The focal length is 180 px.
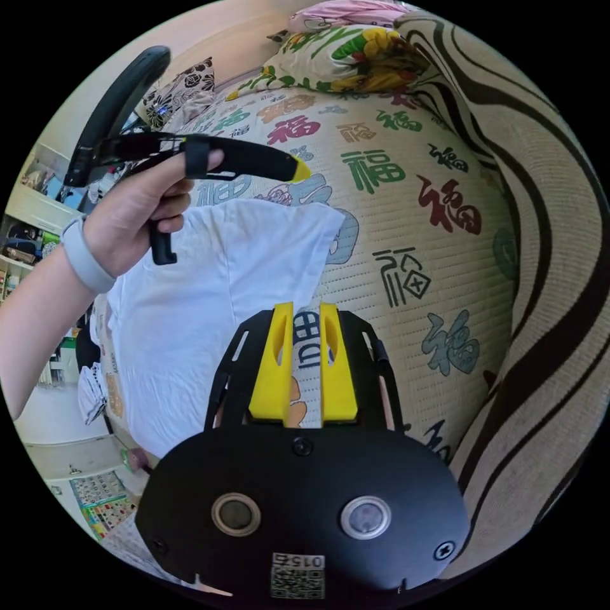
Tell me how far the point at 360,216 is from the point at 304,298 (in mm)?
167

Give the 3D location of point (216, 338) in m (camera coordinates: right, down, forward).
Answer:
(-0.159, 0.052, 0.293)

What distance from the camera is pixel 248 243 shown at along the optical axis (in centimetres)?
30.0

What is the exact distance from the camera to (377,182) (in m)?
0.268

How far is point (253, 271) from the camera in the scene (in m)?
0.290

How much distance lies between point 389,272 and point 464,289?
0.430 feet

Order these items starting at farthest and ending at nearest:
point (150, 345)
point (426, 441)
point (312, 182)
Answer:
point (150, 345) → point (312, 182) → point (426, 441)

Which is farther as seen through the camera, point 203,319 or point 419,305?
point 203,319

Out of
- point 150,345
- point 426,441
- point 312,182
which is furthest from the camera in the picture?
point 150,345

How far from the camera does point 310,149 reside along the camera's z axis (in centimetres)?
31.0

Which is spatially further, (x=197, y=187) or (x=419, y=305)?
(x=197, y=187)

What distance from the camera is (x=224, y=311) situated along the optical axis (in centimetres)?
29.5

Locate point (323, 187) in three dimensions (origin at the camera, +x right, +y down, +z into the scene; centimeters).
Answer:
(3.1, -22.5, 28.6)

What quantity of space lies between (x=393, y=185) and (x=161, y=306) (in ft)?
1.822

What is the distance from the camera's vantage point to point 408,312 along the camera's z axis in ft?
0.760

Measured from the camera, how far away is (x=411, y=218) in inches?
9.75

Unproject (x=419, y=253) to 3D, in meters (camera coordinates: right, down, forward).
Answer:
(0.176, -0.088, 0.239)

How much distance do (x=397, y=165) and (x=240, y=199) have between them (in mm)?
335

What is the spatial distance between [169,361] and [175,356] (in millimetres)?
32

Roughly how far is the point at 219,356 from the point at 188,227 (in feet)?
1.018

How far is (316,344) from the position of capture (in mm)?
254

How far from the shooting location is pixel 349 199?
274 mm

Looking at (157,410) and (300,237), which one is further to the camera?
(157,410)
